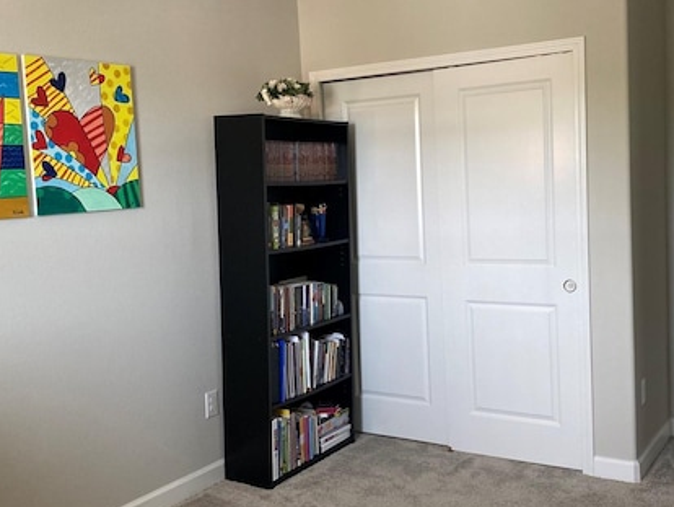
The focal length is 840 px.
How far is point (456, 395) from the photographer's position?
4.26 meters

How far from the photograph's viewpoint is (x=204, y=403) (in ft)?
13.0

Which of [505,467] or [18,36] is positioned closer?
[18,36]

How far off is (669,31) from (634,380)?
1791mm

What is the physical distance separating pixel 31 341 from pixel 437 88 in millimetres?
2233

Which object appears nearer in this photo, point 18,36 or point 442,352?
point 18,36

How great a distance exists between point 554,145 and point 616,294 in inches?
29.1

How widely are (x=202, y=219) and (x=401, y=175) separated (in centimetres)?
109

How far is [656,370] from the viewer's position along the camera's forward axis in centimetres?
412

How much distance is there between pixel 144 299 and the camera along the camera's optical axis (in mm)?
3633

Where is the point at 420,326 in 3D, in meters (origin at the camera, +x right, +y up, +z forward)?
(0.44, -0.39, 4.39)

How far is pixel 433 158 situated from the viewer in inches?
167

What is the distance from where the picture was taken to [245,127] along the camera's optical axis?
12.6 ft

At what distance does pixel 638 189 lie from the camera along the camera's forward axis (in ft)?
12.4

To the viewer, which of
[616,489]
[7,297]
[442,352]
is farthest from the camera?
[442,352]

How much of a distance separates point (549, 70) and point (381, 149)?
100 centimetres

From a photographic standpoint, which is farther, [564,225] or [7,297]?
[564,225]

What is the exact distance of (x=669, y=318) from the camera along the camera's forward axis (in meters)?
4.31

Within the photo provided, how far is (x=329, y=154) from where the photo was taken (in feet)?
14.4

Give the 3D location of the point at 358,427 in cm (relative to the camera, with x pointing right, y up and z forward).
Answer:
(13, -98, 469)

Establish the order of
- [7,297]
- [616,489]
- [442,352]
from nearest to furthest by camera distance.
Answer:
[7,297], [616,489], [442,352]

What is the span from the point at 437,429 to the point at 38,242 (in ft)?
7.39

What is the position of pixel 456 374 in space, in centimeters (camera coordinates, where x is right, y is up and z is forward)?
(61, -62, 426)
